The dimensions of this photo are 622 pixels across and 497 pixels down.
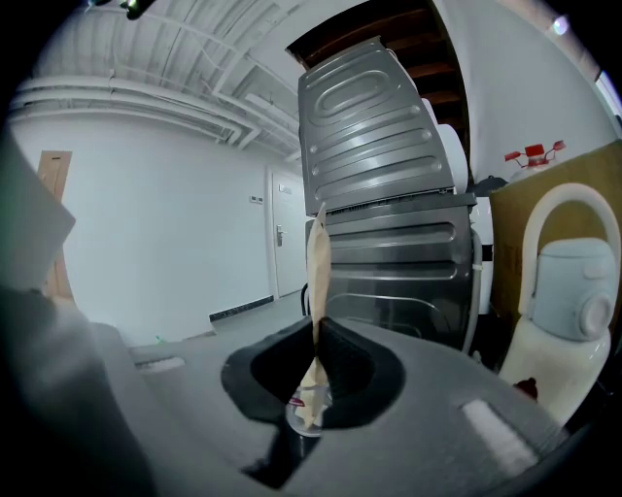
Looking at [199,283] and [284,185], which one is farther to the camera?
[284,185]

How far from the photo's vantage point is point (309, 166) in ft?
1.719

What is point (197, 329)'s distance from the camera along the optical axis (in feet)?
4.095

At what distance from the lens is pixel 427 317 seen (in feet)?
1.022

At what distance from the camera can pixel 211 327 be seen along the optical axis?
136.0 cm

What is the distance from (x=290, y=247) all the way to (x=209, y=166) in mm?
1657

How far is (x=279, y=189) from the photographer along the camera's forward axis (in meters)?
2.302

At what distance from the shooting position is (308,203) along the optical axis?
1.749ft

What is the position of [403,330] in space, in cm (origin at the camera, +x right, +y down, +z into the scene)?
(25.2, 24.9, 34.5)

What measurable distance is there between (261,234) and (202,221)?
807 mm

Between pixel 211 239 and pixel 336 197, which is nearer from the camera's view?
pixel 336 197

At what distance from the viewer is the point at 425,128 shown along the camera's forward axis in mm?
286

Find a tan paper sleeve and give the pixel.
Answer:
[318, 262]

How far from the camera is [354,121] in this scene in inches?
16.02

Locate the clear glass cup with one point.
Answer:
(303, 418)

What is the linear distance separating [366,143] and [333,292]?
0.501 metres

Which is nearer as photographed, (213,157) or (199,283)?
(199,283)

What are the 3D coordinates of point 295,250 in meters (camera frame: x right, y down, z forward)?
(-0.336, 0.132, 2.525)

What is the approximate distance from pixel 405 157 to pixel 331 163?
238 mm
